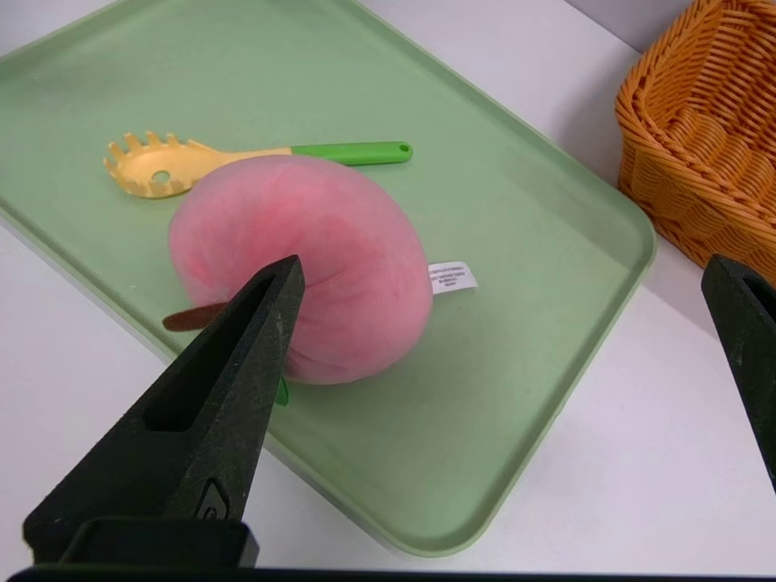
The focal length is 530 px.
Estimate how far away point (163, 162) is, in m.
0.299
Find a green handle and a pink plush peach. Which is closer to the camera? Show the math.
Green handle: pixel (374, 152), depth: about 33.3 cm
Pink plush peach: pixel (277, 207), depth: about 21.7 cm
Comparison: 21.7 < 33.3
Answer: pink plush peach
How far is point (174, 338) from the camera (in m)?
0.271
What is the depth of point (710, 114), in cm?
42.6
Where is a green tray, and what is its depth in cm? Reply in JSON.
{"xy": [252, 73], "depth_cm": 35.3}
